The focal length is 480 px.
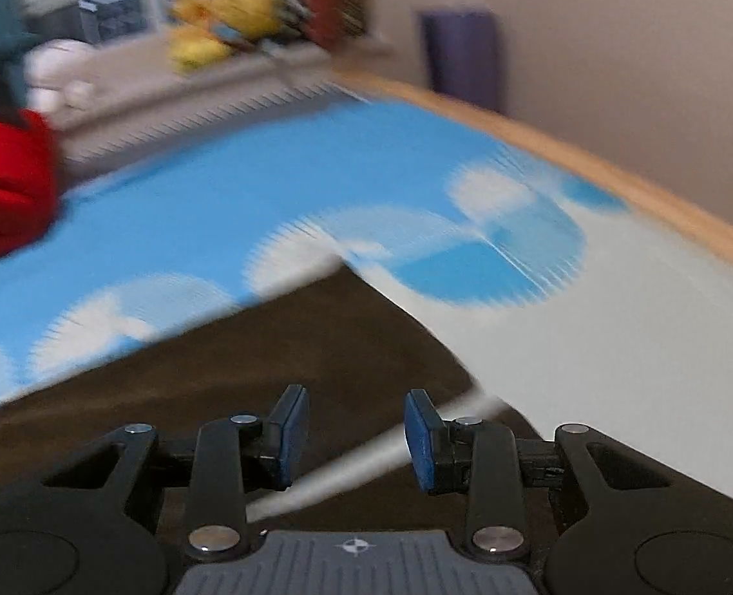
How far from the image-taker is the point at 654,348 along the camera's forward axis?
15.45 inches

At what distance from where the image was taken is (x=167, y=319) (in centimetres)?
53.2

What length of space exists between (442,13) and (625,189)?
33.01 inches

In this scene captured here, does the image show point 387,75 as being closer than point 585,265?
No

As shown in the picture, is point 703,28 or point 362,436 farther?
point 703,28

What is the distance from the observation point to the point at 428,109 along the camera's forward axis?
987 millimetres

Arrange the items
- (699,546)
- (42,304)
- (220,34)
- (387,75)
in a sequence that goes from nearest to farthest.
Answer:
(699,546) < (42,304) < (220,34) < (387,75)

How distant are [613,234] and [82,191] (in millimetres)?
1034

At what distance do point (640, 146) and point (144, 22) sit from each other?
6.574 ft

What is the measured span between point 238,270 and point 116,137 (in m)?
0.908

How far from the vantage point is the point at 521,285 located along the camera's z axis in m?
0.498

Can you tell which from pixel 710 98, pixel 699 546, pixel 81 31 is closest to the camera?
pixel 699 546

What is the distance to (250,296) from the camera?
0.550 meters

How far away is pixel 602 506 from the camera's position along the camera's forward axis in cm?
6.2

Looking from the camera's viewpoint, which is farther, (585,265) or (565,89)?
(565,89)

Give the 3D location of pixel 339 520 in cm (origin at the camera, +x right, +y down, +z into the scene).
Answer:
(-1.8, 15.7, 31.4)

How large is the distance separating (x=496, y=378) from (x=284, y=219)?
0.418m

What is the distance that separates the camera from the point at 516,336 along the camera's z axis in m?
0.441

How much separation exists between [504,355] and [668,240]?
11.19 inches

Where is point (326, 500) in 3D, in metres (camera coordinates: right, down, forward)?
(-0.028, 0.148, 0.329)

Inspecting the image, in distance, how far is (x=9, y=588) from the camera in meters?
0.038

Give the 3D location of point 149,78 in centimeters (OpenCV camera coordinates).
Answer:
(-64.3, -64.6, 122.2)

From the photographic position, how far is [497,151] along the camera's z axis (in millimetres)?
769
